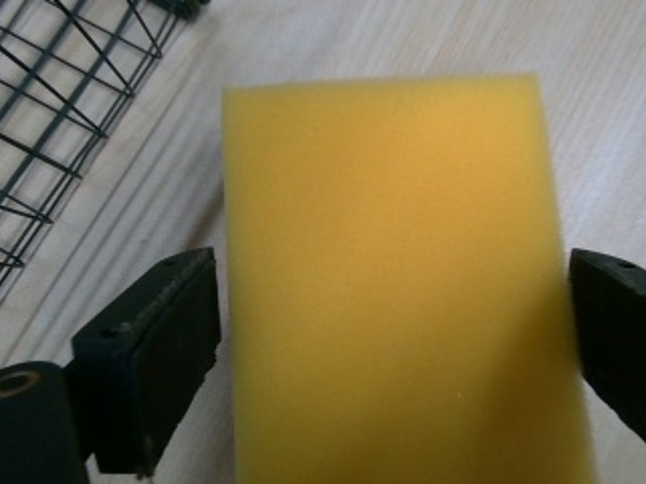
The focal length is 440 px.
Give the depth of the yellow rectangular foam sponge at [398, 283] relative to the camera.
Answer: 7.5 cm.
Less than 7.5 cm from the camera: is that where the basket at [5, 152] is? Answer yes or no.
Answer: No.
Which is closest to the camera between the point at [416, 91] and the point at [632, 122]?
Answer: The point at [416, 91].
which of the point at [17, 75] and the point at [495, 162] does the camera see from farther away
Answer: The point at [17, 75].
